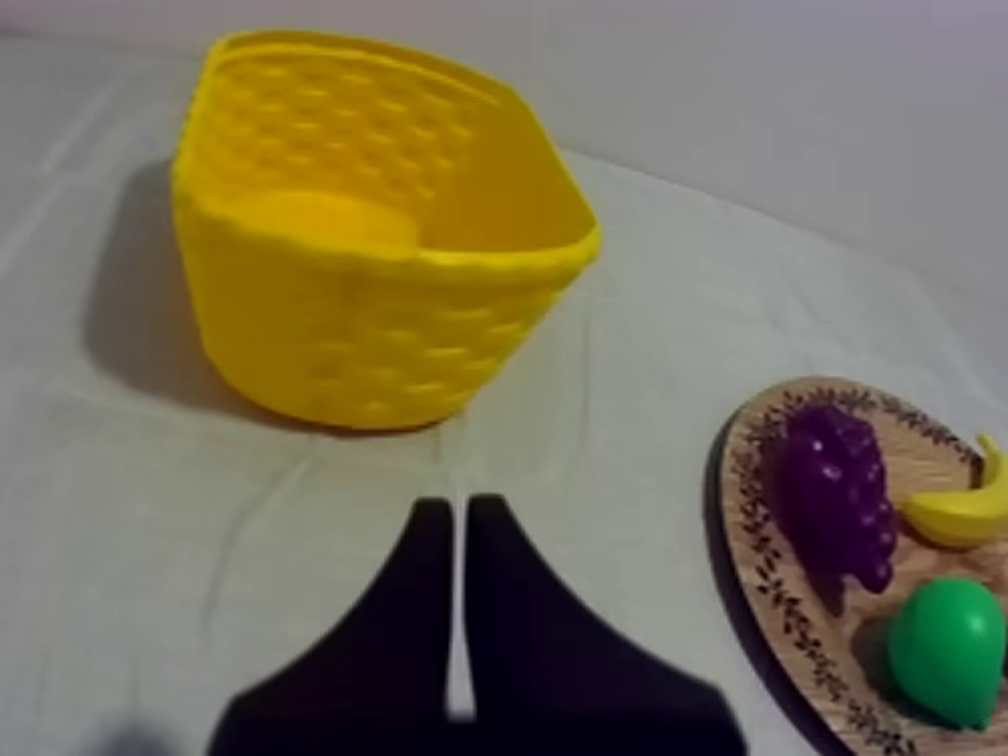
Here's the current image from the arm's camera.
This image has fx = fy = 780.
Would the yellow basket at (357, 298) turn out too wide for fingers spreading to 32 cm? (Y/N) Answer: N
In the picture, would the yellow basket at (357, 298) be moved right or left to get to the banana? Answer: right
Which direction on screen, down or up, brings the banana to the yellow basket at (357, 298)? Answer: up
